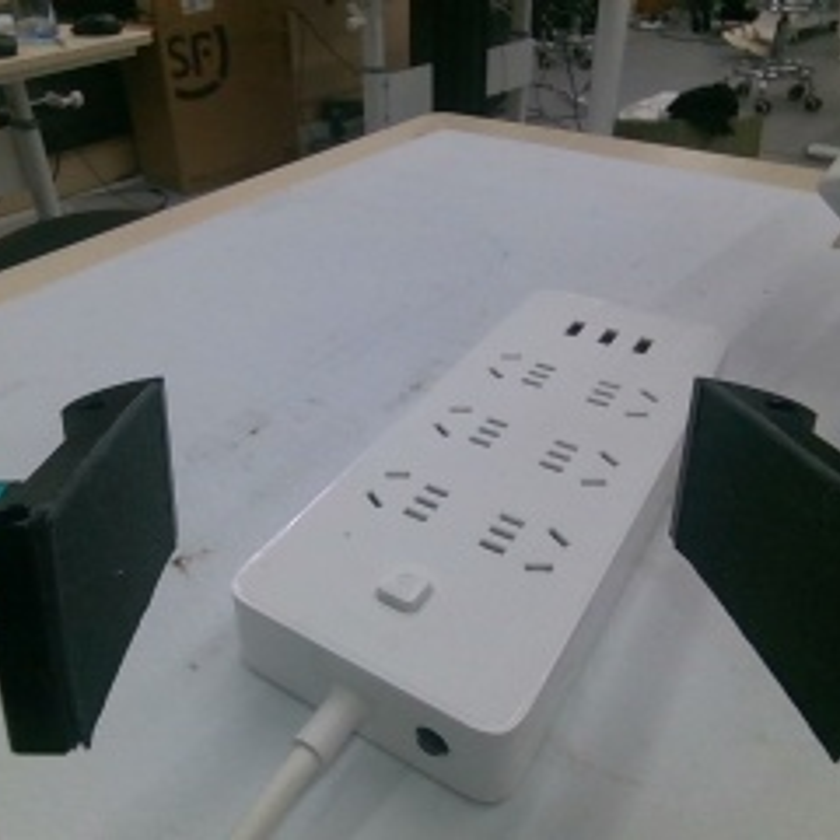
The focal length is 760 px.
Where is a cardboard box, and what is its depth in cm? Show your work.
Location: (211, 82)
Endpoints: (132, 99), (292, 87)
Size in pixels = √((292 − 132)² + (99 − 87)²) = 160 px
Physical size ≈ 57.6 cm
Distance = focal length × physical size / size in pixels = 760 × 57.6 / 160 = 273.6 cm
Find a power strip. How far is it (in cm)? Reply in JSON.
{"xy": [425, 596], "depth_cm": 20.0}
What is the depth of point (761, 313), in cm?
38.1
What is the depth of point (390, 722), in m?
0.188
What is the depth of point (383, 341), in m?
0.374
